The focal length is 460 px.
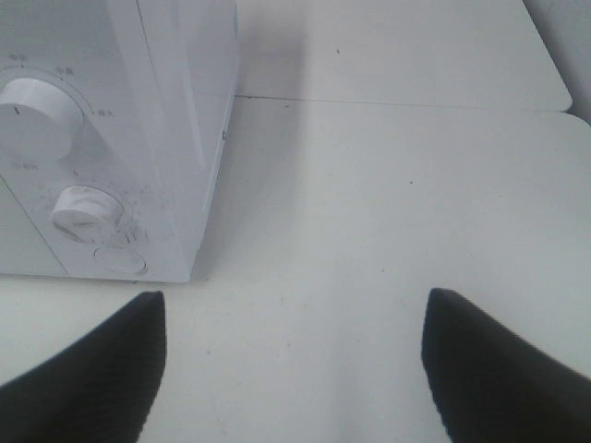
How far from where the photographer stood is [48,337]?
345mm

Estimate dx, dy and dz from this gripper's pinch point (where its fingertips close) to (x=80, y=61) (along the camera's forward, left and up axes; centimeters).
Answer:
(8.7, 9.6, 9.5)

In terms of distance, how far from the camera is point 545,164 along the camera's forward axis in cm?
47.7

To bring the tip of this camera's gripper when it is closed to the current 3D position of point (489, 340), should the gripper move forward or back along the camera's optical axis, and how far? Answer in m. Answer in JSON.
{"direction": "back", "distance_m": 0.030}

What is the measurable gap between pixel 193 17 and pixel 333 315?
24.2 centimetres

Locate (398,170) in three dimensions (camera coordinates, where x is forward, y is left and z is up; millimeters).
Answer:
(466, -104, 34)

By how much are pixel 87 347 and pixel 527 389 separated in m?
0.078

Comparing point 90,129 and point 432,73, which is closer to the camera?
point 90,129

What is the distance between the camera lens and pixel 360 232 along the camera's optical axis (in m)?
0.415

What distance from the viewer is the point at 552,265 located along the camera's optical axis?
0.400 m

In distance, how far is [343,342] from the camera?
348 millimetres

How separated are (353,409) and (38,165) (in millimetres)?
251

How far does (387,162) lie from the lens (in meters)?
0.472

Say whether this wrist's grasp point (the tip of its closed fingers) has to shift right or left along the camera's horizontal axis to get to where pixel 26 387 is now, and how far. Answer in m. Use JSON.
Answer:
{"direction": "left", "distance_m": 0.043}

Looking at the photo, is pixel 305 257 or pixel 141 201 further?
pixel 305 257

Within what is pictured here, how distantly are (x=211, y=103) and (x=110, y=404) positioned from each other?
33.1cm

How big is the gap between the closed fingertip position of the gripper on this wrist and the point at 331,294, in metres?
0.259

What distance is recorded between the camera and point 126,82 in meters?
0.215

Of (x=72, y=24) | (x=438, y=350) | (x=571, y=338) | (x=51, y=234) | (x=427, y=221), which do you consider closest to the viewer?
(x=438, y=350)

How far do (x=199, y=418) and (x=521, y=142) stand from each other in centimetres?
41.5

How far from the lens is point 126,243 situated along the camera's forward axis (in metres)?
0.317

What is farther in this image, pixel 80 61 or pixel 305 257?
pixel 305 257

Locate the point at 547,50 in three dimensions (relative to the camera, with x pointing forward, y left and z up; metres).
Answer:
(0.611, -0.331, 0.201)

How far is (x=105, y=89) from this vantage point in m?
0.218

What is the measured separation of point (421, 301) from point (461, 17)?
0.467 m

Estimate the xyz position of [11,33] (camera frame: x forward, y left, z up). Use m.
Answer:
(0.199, 0.121, 0.073)

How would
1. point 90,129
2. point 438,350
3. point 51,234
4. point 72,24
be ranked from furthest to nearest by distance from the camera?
point 51,234 → point 90,129 → point 72,24 → point 438,350
